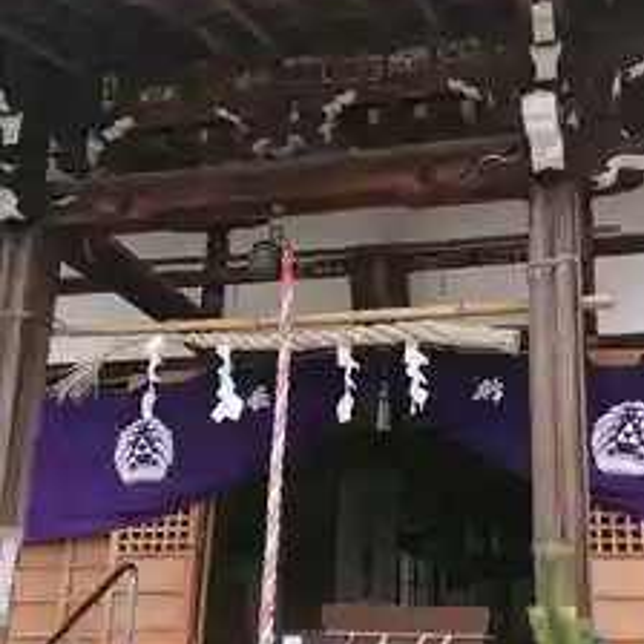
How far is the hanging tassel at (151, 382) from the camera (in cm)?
479.3
